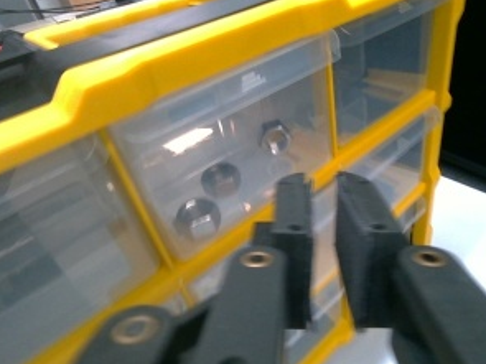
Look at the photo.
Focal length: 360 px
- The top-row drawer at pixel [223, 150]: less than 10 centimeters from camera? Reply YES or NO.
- NO
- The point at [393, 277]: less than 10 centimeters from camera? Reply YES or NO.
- YES
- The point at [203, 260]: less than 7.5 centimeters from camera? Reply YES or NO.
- NO
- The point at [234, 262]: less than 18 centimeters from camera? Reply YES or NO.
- YES
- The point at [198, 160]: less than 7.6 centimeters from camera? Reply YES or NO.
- NO
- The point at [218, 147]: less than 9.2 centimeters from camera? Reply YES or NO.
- NO
